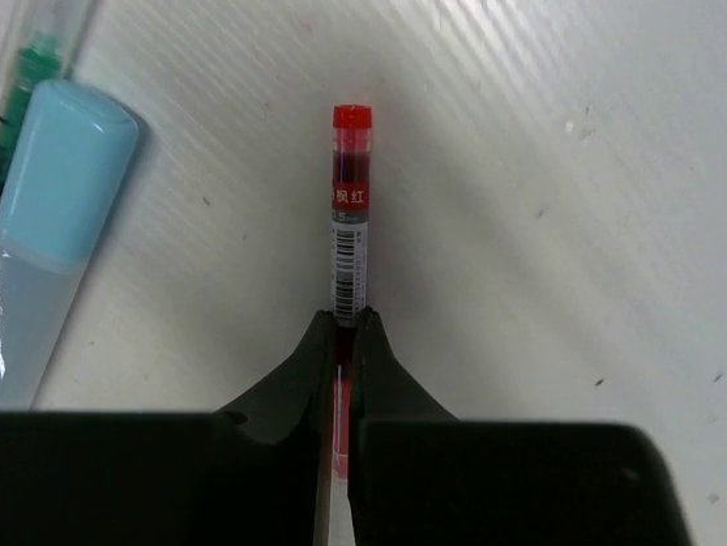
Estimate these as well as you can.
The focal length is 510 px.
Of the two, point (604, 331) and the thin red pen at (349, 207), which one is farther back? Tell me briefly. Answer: Point (604, 331) is more distant.
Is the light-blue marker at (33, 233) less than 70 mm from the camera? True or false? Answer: false
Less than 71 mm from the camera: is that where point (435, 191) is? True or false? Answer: false
